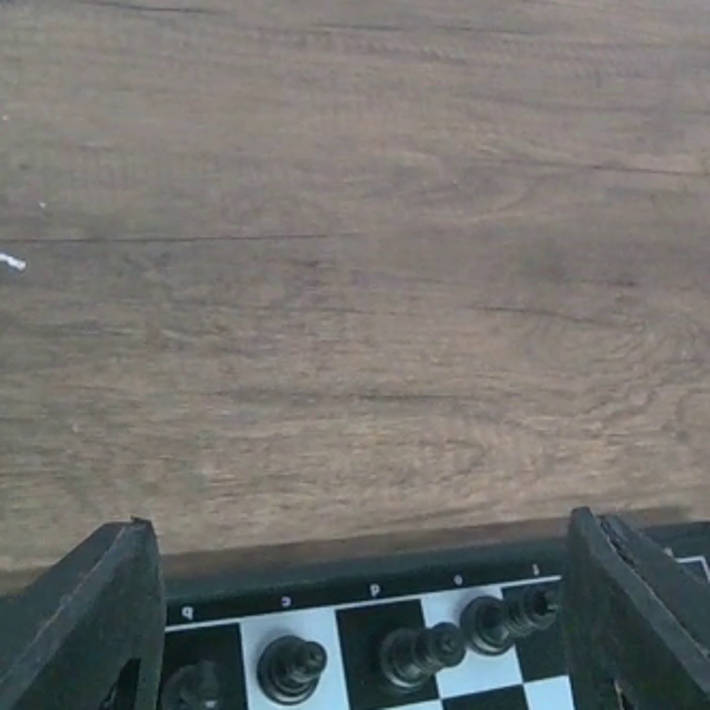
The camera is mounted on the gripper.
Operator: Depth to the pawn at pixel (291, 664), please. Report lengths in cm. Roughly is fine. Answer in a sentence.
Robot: The pawn at pixel (291, 664) has a depth from the camera of 25 cm.
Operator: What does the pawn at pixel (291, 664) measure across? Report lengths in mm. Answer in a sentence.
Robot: The real-world width of the pawn at pixel (291, 664) is close to 19 mm.
